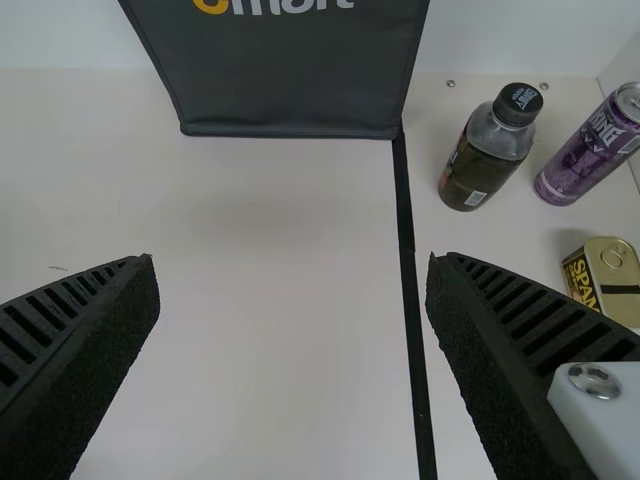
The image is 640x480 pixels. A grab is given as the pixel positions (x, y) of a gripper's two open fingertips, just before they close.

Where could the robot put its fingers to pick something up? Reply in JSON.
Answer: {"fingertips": [[471, 108], [542, 139]]}

